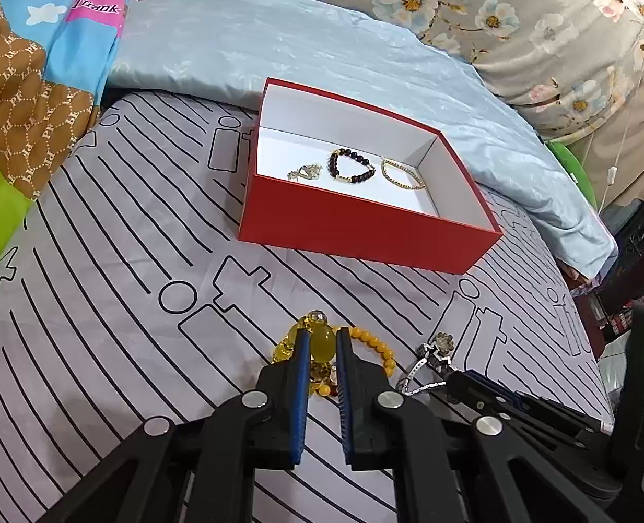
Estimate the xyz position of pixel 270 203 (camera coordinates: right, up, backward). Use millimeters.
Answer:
(-35, 40, -215)

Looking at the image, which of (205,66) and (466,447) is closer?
(466,447)

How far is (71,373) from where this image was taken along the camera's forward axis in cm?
13.9

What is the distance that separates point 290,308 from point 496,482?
0.189m

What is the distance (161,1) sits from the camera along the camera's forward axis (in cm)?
49.0

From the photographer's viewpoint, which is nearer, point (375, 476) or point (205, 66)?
point (375, 476)

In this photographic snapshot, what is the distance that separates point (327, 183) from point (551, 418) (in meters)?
0.290

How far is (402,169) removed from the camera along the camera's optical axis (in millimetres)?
400

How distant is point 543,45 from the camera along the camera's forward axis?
0.787 metres

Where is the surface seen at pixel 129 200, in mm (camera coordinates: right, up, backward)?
(-157, 49, -225)

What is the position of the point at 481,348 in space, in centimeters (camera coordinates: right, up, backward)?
(14.7, -8.1, -26.4)

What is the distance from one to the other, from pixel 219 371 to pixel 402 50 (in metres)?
0.982

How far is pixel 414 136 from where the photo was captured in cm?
37.9

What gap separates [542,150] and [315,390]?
3.553 ft

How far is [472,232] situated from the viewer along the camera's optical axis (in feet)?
0.838

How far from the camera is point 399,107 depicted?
0.449 metres

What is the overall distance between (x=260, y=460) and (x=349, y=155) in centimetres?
35.6

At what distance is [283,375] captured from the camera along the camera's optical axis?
0.090 meters

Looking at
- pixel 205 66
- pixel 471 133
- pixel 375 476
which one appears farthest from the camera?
pixel 471 133

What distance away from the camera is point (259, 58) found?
1.304 ft

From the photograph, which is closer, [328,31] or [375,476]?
[375,476]

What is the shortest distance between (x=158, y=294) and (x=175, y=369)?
0.173 ft

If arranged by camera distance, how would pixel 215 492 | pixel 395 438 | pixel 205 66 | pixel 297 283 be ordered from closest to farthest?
pixel 215 492 → pixel 395 438 → pixel 297 283 → pixel 205 66
